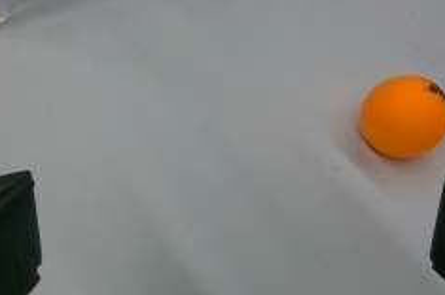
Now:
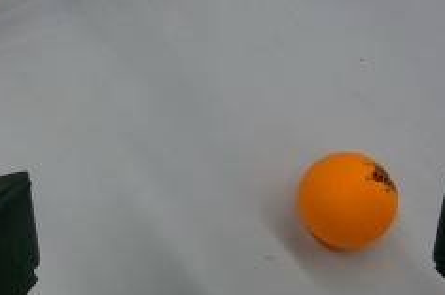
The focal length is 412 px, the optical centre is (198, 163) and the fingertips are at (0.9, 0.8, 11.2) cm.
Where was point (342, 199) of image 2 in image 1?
[401, 110]
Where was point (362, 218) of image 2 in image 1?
[420, 123]
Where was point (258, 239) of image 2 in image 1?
[325, 152]
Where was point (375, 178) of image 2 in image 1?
[432, 90]
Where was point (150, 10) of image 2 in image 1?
out of view
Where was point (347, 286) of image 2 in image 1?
[405, 191]
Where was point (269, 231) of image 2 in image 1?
[335, 147]
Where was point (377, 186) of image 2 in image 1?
[433, 96]
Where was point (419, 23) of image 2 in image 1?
out of view
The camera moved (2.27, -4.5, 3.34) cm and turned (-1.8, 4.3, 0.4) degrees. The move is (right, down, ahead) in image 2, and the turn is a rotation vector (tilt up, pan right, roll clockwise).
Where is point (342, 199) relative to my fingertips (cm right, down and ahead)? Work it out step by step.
Same point in image 1: (401, 110)
Lens distortion: small
Corrected for the turn = (401, 110) rotated by (1.8, -4.3, -0.4) degrees = (364, 97)
Parallax in y = 97 - 199 = -102 px
Pixels from centre = 97 - 163 = -66 px
Depth = (focal length * move down - pixels from centre * move ahead) / parallax = (412 * (-4.5) - (-66) * 3.34) / (-102) = (-1854 - (-220.44)) / (-102) = -1633.56 / (-102) = 16.0 cm
Right of the camera = (x - centre x) * depth / focal length = (342 - 198) * 16.0 / 412 = 5.6 cm
Down from the camera = (y - centre y) * depth / focal length = (199 - 163) * 16.0 / 412 = 1.4 cm
From the fingertips = (right, down, depth) - fingertips = (5.6, 1.4, 16.0) - (0.9, 0.8, 11.2) = (4.7, 0.6, 4.8) cm
If I closed now, would that point be between the fingertips? no
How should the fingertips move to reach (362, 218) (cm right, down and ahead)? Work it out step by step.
Same point in image 1: (420, 123)
Lens distortion: small
Corrected for the turn = (420, 123) rotated by (1.8, -4.3, -0.4) degrees = (382, 110)
Parallax in y = 110 - 218 = -108 px
Pixels from centre = 110 - 163 = -53 px
Depth = (focal length * move down - pixels from centre * move ahead) / parallax = (412 * (-4.5) - (-53) * 3.34) / (-108) = (-1854 - (-177.02)) / (-108) = -1676.98 / (-108) = 15.5 cm
Right of the camera = (x - centre x) * depth / focal length = (362 - 198) * 15.5 / 412 = 6.2 cm
Down from the camera = (y - centre y) * depth / focal length = (218 - 163) * 15.5 / 412 = 2.1 cm
From the fingertips = (right, down, depth) - fingertips = (6.2, 2.1, 15.5) - (0.9, 0.8, 11.2) = (5.3, 1.3, 4.3) cm
If I closed now, would that point be between the fingertips? no
